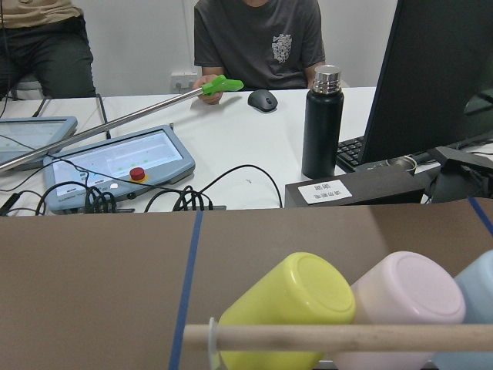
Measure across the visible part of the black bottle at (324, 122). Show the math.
Real span ≈ 6.6 cm
Endpoints: (305, 121), (340, 123)
Apparent span = √((340 - 305)² + (123 - 121)²) = 35 px
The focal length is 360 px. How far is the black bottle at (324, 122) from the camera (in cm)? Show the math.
Distance from the camera = focal length · real span / apparent span = 360 · 6.6 / 35 = 67.9 cm
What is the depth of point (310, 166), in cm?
73.8
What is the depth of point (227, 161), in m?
0.82
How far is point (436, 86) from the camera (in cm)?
50.3
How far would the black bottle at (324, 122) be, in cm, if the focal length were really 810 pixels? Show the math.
Distance from the camera = focal length · real span / apparent span = 810 · 6.6 / 35 = 152.7 cm
